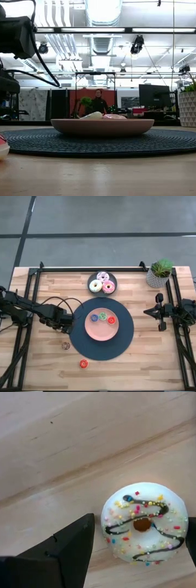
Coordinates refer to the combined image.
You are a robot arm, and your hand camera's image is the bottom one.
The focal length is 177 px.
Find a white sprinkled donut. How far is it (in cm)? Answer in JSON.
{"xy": [143, 523], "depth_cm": 9.8}
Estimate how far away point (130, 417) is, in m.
0.087
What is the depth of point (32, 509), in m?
0.106
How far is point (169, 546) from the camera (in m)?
0.095
